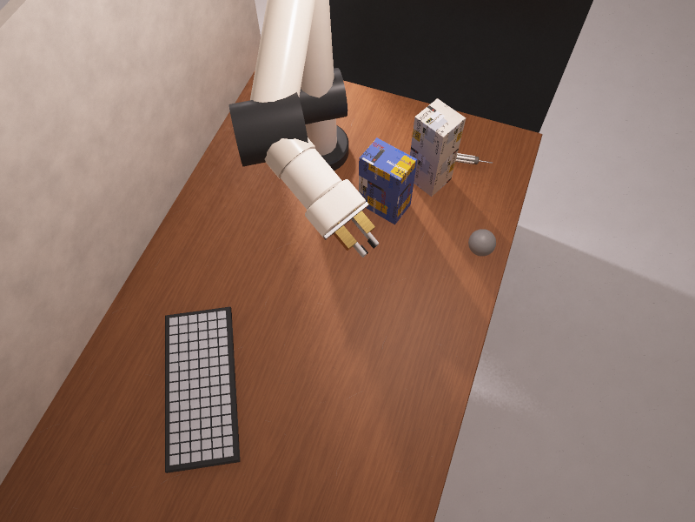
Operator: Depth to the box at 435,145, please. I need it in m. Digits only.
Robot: 1.19
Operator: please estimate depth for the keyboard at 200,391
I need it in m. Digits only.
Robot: 1.11
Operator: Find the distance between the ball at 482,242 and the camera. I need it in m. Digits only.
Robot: 1.21
